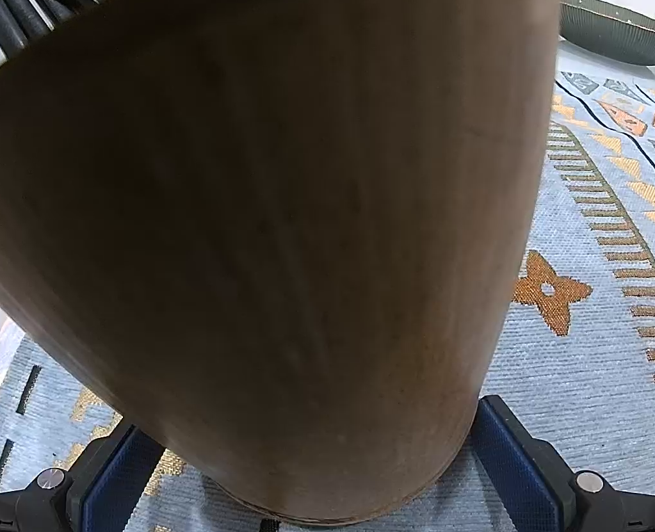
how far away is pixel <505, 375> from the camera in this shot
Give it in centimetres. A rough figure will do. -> Roughly 12 centimetres
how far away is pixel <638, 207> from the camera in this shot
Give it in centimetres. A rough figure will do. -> Roughly 17 centimetres
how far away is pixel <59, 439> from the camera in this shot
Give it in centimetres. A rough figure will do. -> Roughly 12 centimetres
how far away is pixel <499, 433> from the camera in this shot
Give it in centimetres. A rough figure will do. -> Roughly 9 centimetres
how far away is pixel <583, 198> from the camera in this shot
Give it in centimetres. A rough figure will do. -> Roughly 18 centimetres
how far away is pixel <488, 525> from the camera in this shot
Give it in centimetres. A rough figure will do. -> Roughly 8 centimetres
